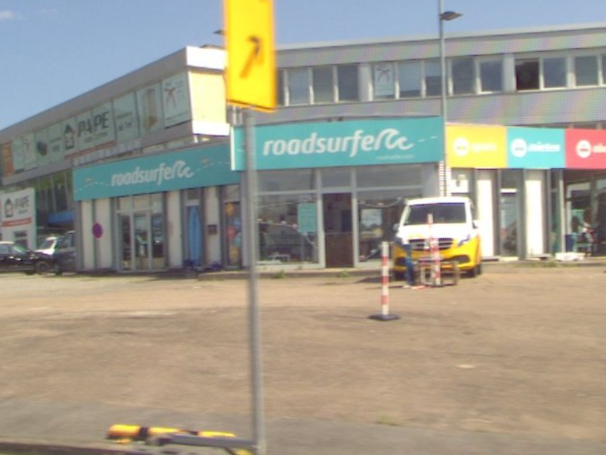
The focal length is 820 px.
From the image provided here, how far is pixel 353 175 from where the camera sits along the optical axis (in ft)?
82.5

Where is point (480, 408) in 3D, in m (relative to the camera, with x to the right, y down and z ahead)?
(1.31, 1.29, 5.98)

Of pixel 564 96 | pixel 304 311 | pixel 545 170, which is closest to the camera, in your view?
pixel 304 311

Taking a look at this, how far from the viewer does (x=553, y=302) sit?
12025 millimetres

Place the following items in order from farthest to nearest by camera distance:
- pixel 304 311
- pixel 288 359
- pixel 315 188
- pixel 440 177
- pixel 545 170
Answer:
pixel 315 188, pixel 545 170, pixel 440 177, pixel 304 311, pixel 288 359

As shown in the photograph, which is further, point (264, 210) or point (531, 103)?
point (531, 103)

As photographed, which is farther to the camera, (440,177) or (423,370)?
(440,177)

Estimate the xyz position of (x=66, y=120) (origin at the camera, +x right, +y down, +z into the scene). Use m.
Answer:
(-16.04, -6.96, 56.03)

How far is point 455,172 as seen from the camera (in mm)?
26799

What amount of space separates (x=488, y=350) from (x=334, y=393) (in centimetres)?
236

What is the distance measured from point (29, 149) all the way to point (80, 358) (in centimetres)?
5723

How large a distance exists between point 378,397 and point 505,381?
1.20m

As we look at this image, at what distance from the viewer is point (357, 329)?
9.39 metres

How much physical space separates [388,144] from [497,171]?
4.70 m

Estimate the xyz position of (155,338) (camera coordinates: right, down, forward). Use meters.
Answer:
(-1.66, 1.21, 9.22)

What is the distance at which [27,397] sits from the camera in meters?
6.90

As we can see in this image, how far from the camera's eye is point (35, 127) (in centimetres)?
5995

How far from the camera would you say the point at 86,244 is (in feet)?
109

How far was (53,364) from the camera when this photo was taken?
8.09 m

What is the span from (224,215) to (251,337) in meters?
19.4

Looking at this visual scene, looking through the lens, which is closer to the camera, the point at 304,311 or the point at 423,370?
the point at 423,370

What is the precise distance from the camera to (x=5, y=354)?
866 centimetres

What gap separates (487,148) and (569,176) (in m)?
9.11
